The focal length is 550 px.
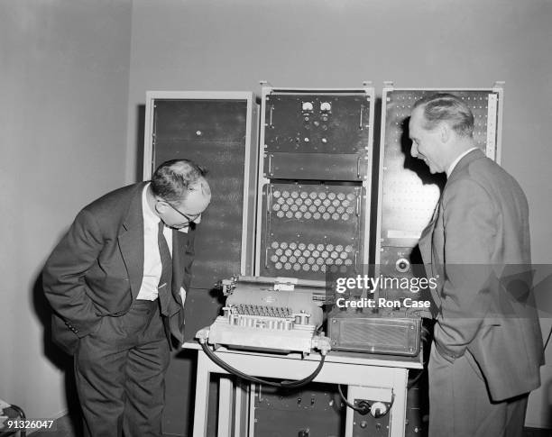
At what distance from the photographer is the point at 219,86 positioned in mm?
4062

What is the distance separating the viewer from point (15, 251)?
9.75 feet

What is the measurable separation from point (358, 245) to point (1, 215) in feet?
6.24

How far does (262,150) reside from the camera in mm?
3164

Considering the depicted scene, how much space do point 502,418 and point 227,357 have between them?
1130 mm

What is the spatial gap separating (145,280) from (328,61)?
220cm

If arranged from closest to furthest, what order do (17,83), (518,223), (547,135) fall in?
(518,223)
(17,83)
(547,135)

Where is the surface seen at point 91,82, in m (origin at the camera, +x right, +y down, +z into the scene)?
(-1.22, -0.90, 3.65)

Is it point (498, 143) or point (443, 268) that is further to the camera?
point (498, 143)

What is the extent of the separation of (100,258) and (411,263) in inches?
66.1

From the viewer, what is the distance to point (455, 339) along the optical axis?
1.98 m

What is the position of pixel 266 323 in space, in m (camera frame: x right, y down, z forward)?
(-0.04, 0.46, 2.39)

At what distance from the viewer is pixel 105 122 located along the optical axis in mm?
3879

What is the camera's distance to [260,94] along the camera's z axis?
13.0 ft

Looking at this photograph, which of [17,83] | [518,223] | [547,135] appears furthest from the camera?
[547,135]

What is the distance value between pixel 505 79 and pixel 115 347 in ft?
9.82

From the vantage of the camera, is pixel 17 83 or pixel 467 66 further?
pixel 467 66

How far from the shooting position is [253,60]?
13.2 feet

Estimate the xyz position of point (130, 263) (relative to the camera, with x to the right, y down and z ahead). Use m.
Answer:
(-0.64, 0.20, 2.42)

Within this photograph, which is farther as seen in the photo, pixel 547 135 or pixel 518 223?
pixel 547 135

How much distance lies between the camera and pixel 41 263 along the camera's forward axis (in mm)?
3174

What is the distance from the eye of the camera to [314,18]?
3.93 meters

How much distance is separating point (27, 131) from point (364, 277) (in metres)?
2.02
